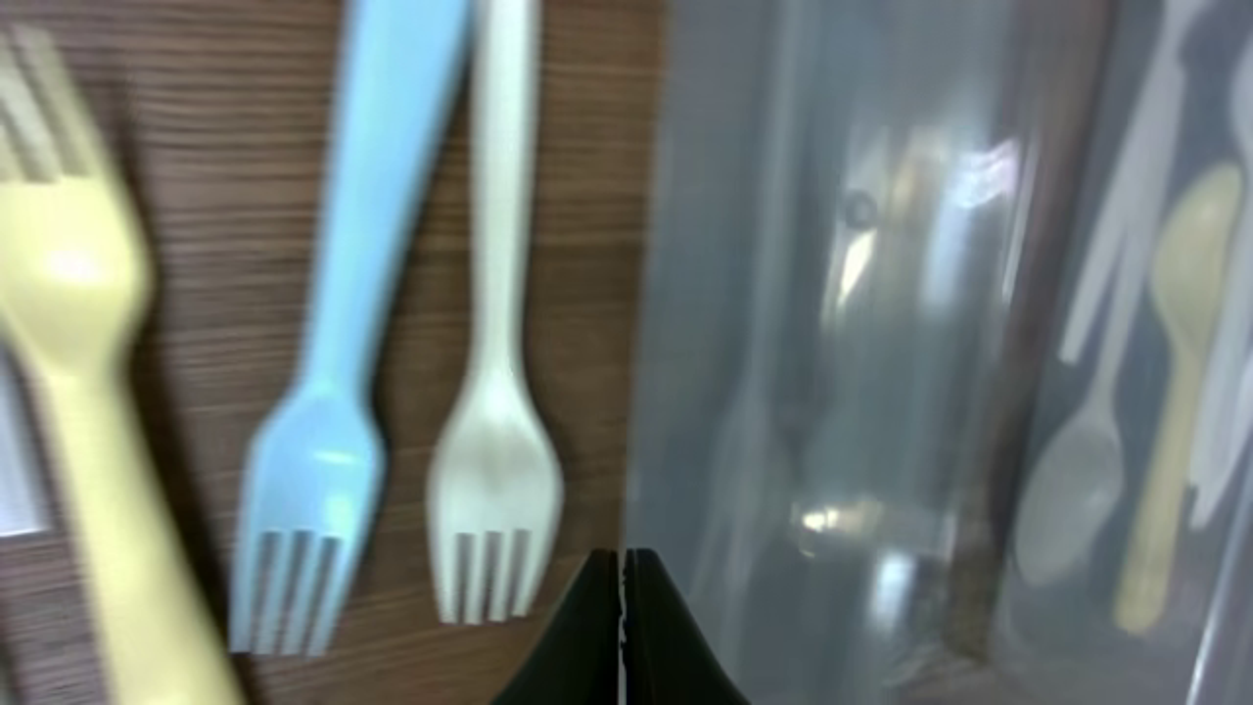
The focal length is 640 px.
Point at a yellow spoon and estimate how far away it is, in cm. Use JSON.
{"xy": [1189, 265], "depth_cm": 21.6}
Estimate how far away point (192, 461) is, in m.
0.13
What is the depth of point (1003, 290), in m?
0.19
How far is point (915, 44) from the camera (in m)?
0.17
